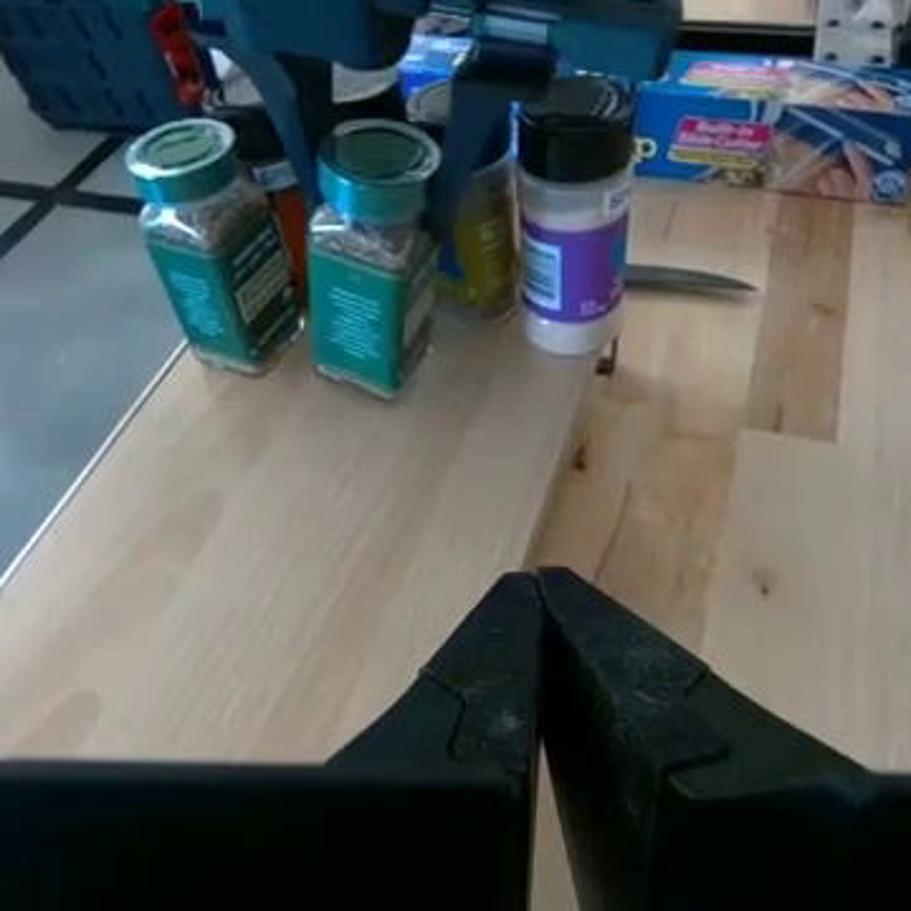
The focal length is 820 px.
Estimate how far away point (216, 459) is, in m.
0.36
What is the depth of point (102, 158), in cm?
227.2
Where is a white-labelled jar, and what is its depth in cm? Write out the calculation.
Pixel: (570, 229)
Edges: (517, 215), (628, 215)
Apparent span = 628 - 517 = 111 px
Actual span ~ 4.4 cm
Depth = focal length * actual span / apparent span = 820 * 4.4 / 111 = 32.5 cm
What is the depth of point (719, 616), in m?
0.34
